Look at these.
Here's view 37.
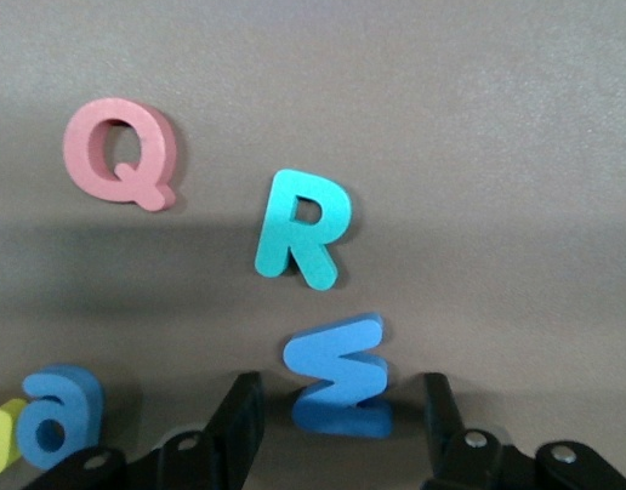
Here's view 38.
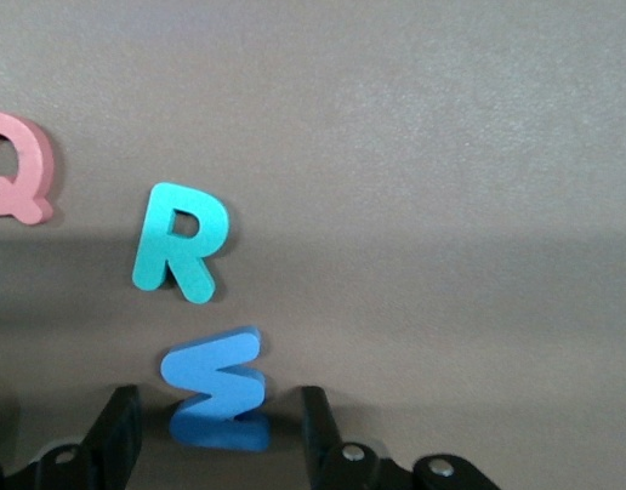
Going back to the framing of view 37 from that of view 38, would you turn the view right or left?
left

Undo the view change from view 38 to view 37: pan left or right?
right

